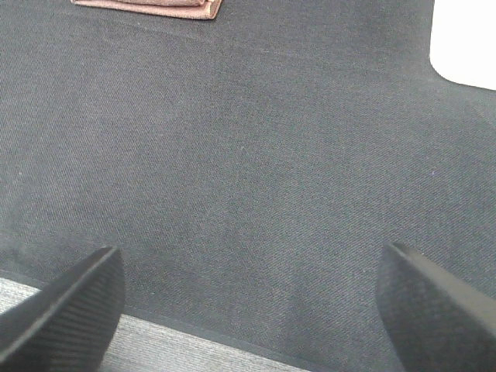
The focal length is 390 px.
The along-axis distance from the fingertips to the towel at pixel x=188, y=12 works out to 36.0 cm.
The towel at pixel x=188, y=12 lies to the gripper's left.
